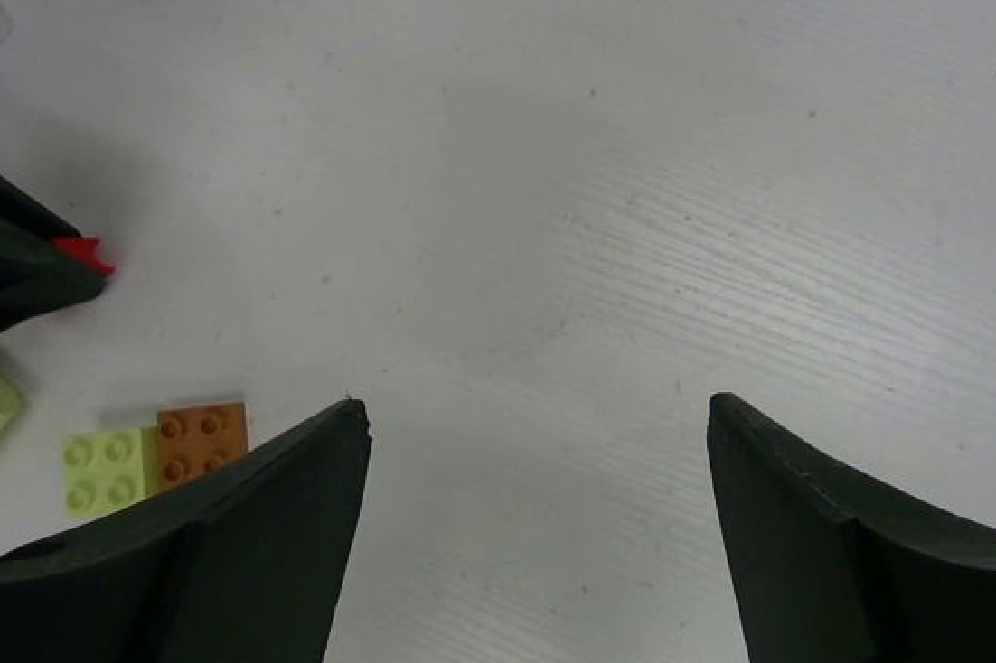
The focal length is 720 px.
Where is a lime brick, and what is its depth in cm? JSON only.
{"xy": [111, 466], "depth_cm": 26.5}
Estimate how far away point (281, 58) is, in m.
0.295
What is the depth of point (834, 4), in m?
0.283
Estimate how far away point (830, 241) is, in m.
0.275
